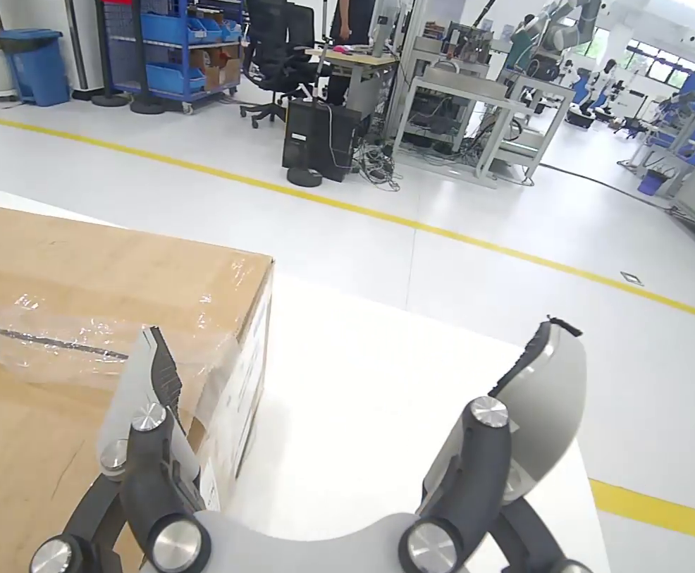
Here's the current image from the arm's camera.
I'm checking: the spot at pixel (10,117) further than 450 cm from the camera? No
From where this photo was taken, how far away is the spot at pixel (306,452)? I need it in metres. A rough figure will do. Around 0.32 m.
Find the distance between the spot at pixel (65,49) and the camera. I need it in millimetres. Close to 2333 mm.
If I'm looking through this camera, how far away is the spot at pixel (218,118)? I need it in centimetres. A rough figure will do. I'd estimate 298 cm.
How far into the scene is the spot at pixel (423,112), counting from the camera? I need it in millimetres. It's about 3488 mm away.
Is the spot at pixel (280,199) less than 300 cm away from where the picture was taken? Yes
